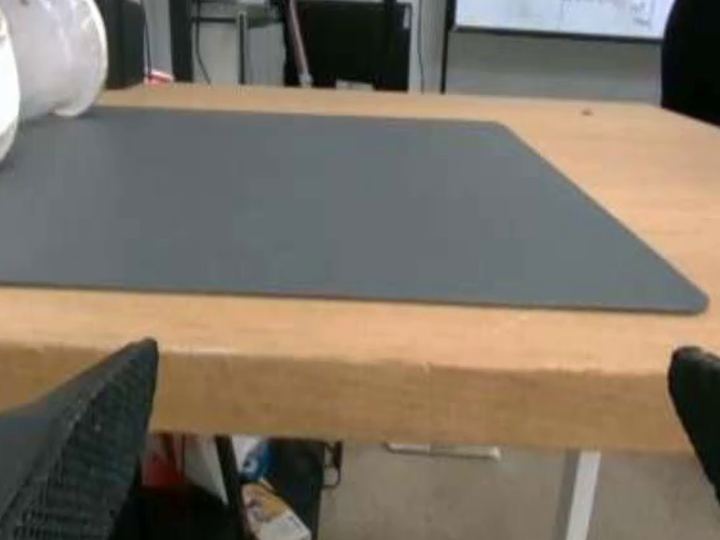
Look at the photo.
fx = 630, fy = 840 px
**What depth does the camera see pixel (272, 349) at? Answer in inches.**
Around 6.8 inches.

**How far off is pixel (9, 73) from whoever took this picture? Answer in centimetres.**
Around 35.3 centimetres.

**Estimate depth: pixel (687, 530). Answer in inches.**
Around 53.5 inches.

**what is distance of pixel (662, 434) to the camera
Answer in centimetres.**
Around 17.2 centimetres.

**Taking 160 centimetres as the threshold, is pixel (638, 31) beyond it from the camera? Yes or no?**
Yes.

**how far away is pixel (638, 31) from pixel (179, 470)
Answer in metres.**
Around 2.200 metres.

